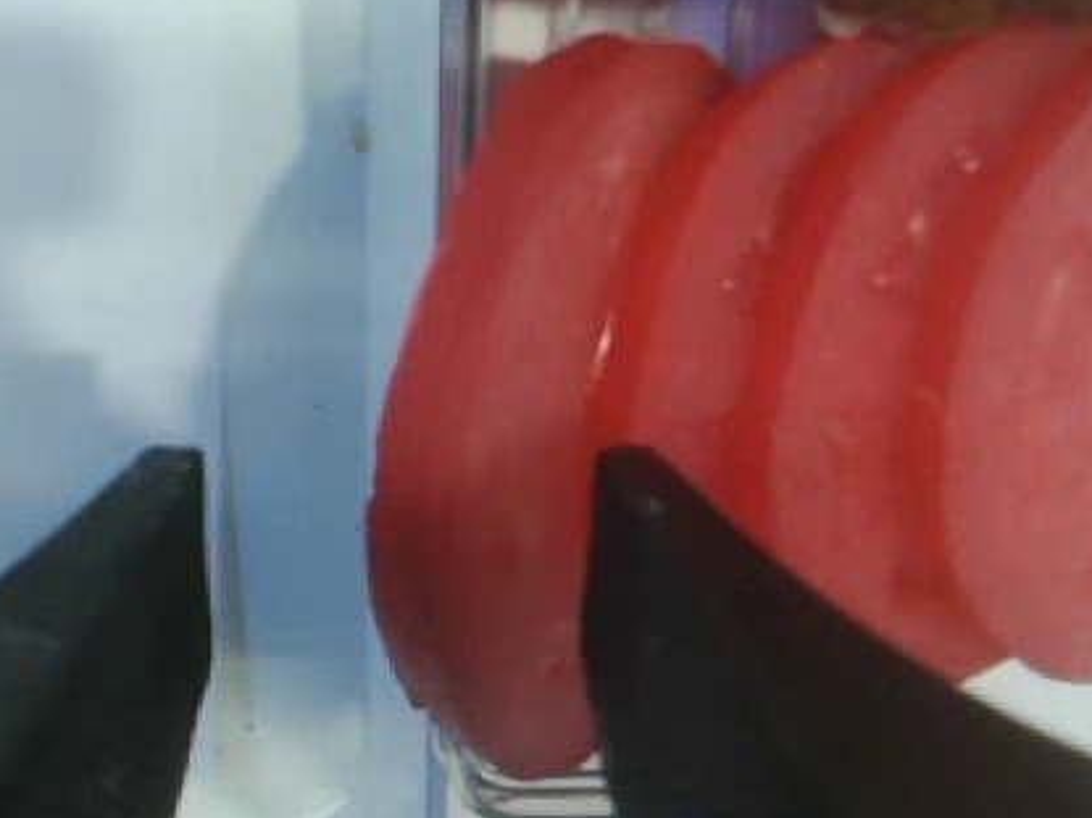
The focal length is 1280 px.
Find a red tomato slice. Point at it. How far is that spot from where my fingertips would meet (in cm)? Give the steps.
Where the fingertips would meet: at (399, 543), depth ≈ 12.2 cm
Red tomato slice: at (482, 485), depth ≈ 11.4 cm
Forward = object depth - fingertip depth = 11.4 - 12.2 = -0.8 cm
Right of the fingertips ≈ 0.7 cm
Down from the fingertips ≈ -0.7 cm
Total distance = √(forward² + right² + down²) = √((-0.8)² + 0.7² + (-0.7)²) = 1.3 cm
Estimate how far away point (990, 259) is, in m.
0.137
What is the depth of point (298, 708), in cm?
19.6
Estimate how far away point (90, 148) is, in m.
0.166
